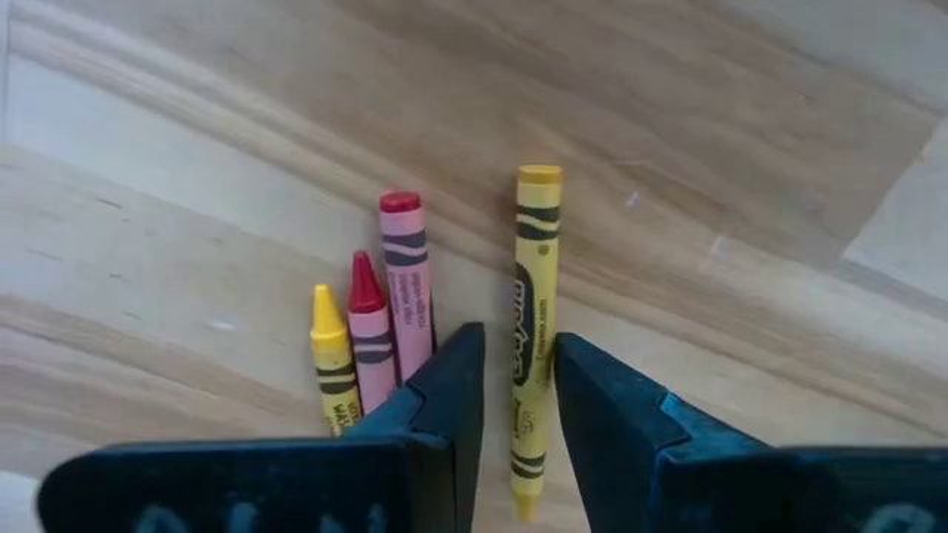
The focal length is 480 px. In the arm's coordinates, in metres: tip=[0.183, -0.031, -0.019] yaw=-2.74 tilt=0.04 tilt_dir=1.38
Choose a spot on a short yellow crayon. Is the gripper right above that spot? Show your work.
Short yellow crayon: at (334, 370)
Where the gripper would land: (527, 350)
Offset right in the picture ≈ -0.042 m
Offset up in the picture ≈ -0.003 m
Picture right, in the arm's axes = (cos(yaw), sin(yaw)) = (cos(-2.74), sin(-2.74)) = (-0.920, -0.391)
Picture up, in the arm's axes = (-sin(yaw), cos(yaw)) = (0.391, -0.920)
Move = offset right · picture right + offset up · picture up = -0.042 · (-0.920, -0.391) + (-0.003) · (0.391, -0.920) = (0.037, 0.019) m
New position = tip + move = (0.183, -0.031) + (0.037, 0.019) = (0.220, -0.012) m
Length of the move = √(0.037² + 0.019²) = 0.042 m
Lined up (within 0.02 m)? 0.042 ≥ 0.02, so no
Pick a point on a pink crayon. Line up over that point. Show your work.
Pink crayon: at (406, 282)
Where the gripper would land: (527, 350)
Offset right in the picture ≈ -0.026 m
Offset up in the picture ≈ 0.019 m
Picture right, in the arm's axes = (cos(yaw), sin(yaw)) = (cos(-2.74), sin(-2.74)) = (-0.920, -0.391)
Picture up, in the arm's axes = (-sin(yaw), cos(yaw)) = (0.391, -0.920)
Move = offset right · picture right + offset up · picture up = -0.026 · (-0.920, -0.391) + 0.019 · (0.391, -0.920) = (0.031, -0.007) m
New position = tip + move = (0.183, -0.031) + (0.031, -0.007) = (0.214, -0.038) m
Length of the move = √(0.031² + (-0.007)²) = 0.032 m
Lined up already (within 0.02 m)? 0.032 ≥ 0.02, so no
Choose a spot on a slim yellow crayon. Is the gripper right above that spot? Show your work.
Slim yellow crayon: at (532, 333)
Where the gripper would land: (527, 350)
Offset right in the picture ≈ 0.001 m
Offset up in the picture ≈ 0.006 m
Picture right, in the arm's axes = (cos(yaw), sin(yaw)) = (cos(-2.74), sin(-2.74)) = (-0.920, -0.391)
Picture up, in the arm's axes = (-sin(yaw), cos(yaw)) = (0.391, -0.920)
Move = offset right · picture right + offset up · picture up = 0.001 · (-0.920, -0.391) + 0.006 · (0.391, -0.920) = (0.001, -0.006) m
New position = tip + move = (0.183, -0.031) + (0.001, -0.006) = (0.184, -0.037) m
Length of the move = √(0.001² + (-0.006)²) = 0.006 m
Lined up (within 0.02 m)? 0.006 < 0.02, so yes
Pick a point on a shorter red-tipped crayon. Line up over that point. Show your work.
Shorter red-tipped crayon: at (369, 333)
Where the gripper would land: (527, 350)
Offset right in the picture ≈ -0.034 m
Offset up in the picture ≈ 0.007 m
Picture right, in the arm's axes = (cos(yaw), sin(yaw)) = (cos(-2.74), sin(-2.74)) = (-0.920, -0.391)
Picture up, in the arm's axes = (-sin(yaw), cos(yaw)) = (0.391, -0.920)
Move = offset right · picture right + offset up · picture up = -0.034 · (-0.920, -0.391) + 0.007 · (0.391, -0.920) = (0.034, 0.007) m
New position = tip + move = (0.183, -0.031) + (0.034, 0.007) = (0.217, -0.024) m
Length of the move = √(0.034² + 0.007²) = 0.035 m
Lined up already (within 0.02 m)? 0.035 ≥ 0.02, so no
